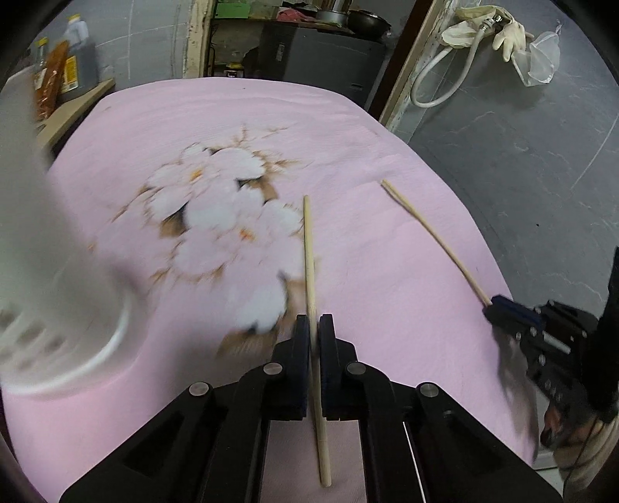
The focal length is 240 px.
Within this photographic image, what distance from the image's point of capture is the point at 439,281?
0.549 ft

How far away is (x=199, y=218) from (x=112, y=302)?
0.268 feet

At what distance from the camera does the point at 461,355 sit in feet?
0.447

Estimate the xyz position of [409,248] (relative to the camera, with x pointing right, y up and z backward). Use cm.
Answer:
(7.8, 1.0, -17.7)

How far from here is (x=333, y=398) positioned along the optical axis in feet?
0.215

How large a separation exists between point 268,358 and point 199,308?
0.146ft

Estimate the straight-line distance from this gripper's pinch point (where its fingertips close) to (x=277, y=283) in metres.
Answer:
0.029

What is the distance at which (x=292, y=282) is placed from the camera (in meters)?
0.137

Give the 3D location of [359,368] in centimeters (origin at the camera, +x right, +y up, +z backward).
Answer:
(1.7, -3.7, -7.5)

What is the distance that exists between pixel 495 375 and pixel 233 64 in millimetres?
1957

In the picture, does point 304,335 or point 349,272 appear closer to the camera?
point 304,335

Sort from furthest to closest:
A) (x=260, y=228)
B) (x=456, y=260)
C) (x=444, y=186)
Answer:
1. (x=444, y=186)
2. (x=456, y=260)
3. (x=260, y=228)

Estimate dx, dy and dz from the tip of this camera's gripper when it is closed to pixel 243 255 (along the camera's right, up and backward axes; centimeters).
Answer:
(-3.9, 3.8, -0.5)

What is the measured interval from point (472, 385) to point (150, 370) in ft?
0.665

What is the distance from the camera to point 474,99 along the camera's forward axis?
1.666ft

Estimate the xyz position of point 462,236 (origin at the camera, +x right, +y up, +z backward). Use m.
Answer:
(0.154, 0.025, -0.205)

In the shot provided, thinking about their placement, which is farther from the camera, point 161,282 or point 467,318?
point 467,318

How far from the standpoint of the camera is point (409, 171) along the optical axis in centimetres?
24.3

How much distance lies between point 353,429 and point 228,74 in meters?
1.793

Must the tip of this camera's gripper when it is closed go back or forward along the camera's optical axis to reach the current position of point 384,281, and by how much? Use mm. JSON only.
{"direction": "forward", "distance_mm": 24}

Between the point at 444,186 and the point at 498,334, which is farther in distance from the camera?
the point at 444,186

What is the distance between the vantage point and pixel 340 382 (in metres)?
0.072

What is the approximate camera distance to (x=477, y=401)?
0.117 m

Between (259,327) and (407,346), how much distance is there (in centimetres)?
9.0

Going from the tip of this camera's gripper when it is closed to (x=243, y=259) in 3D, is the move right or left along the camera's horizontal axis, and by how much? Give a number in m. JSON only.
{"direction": "left", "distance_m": 0.039}

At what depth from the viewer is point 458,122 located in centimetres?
60.4

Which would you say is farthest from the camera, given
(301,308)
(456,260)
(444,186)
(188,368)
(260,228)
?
(444,186)
